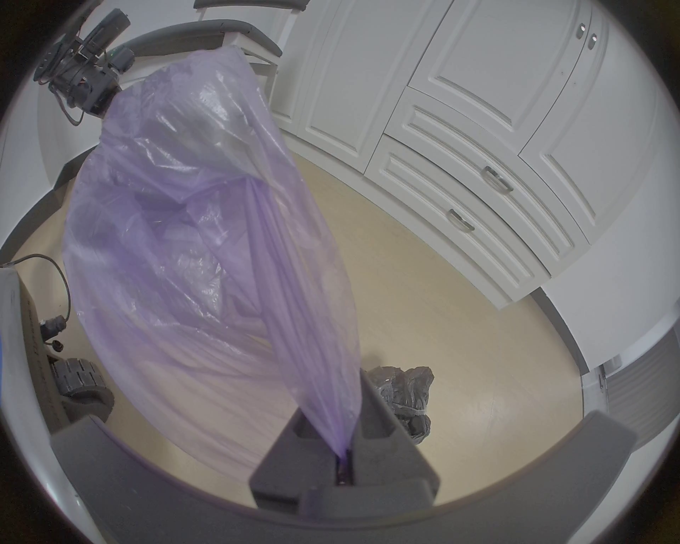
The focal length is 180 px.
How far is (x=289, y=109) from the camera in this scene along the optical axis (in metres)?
0.667

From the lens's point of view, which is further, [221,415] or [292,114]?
[292,114]

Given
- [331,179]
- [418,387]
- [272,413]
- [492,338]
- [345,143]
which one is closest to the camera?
[418,387]

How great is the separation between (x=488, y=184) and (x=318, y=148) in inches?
27.15

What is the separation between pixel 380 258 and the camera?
0.537 m

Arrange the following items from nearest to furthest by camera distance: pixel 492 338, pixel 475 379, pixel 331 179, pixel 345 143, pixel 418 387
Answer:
pixel 418 387 → pixel 475 379 → pixel 492 338 → pixel 345 143 → pixel 331 179

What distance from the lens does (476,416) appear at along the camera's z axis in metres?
0.324

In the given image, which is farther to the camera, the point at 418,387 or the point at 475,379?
the point at 475,379

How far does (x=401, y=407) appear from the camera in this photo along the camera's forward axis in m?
0.185

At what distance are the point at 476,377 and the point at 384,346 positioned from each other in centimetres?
31.7

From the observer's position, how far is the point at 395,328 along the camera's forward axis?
0.408 meters

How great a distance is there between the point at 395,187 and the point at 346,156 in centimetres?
24.0

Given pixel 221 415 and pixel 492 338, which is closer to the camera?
pixel 221 415

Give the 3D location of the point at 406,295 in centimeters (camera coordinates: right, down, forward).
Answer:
(18.2, 6.3, 48.4)

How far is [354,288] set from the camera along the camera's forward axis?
0.438m

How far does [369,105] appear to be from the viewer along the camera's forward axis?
0.501 metres

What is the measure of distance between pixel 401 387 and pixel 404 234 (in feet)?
1.896

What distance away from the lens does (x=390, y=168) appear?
60.5 centimetres

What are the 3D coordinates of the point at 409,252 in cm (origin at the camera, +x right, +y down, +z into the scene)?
(24.0, -6.9, 61.2)

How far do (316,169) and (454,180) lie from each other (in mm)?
575

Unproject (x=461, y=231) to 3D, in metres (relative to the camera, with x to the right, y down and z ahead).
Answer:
(0.428, -0.146, 0.569)

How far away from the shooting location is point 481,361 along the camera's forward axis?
0.433m

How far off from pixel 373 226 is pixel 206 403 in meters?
0.641
